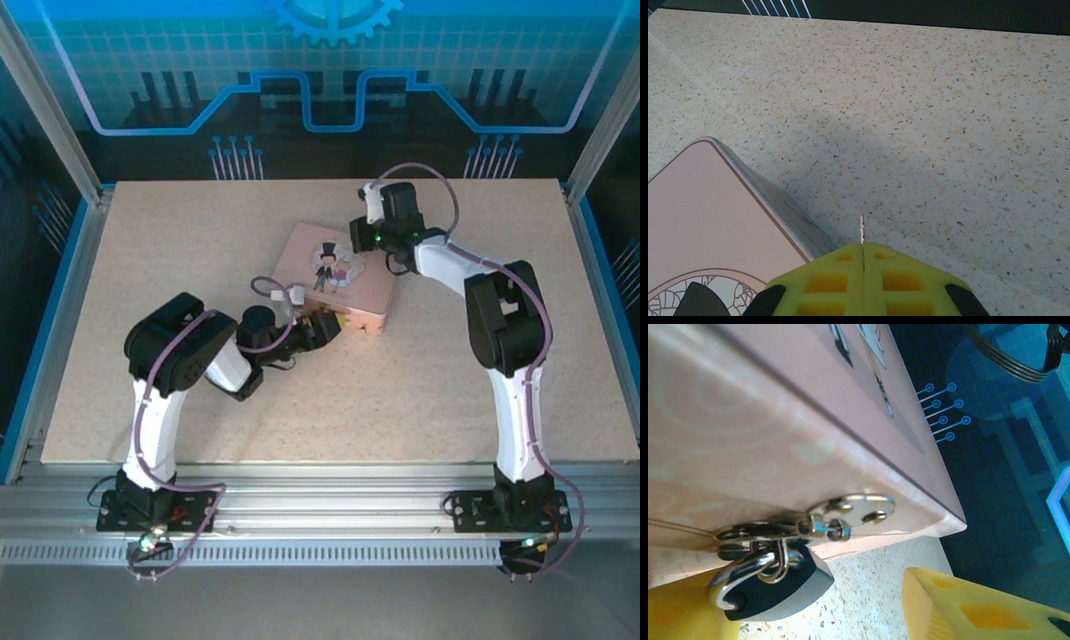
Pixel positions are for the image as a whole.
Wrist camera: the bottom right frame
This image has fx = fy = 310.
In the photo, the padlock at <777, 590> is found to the left of the gripper.
